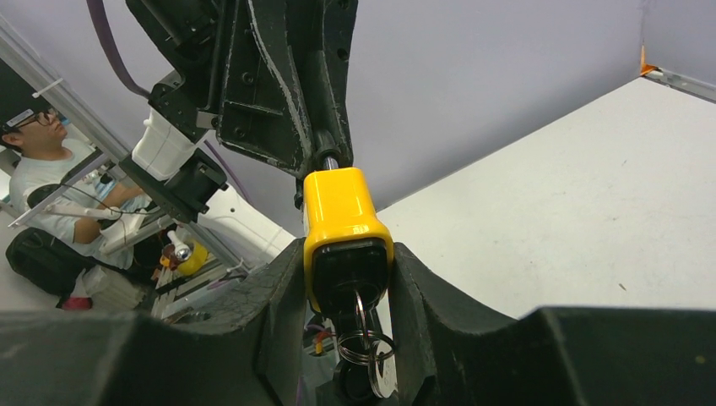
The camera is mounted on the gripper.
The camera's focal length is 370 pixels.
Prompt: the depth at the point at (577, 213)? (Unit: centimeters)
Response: Estimated at 60.9 cm.

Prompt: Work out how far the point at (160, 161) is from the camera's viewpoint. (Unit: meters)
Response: Looks like 0.447 m.

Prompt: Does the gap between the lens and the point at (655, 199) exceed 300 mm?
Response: Yes

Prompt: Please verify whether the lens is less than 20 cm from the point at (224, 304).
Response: Yes

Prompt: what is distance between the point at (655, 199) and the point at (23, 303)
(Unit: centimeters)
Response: Looks like 270.8 cm.

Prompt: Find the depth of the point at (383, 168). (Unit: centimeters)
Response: Somewhere near 83.7 cm.

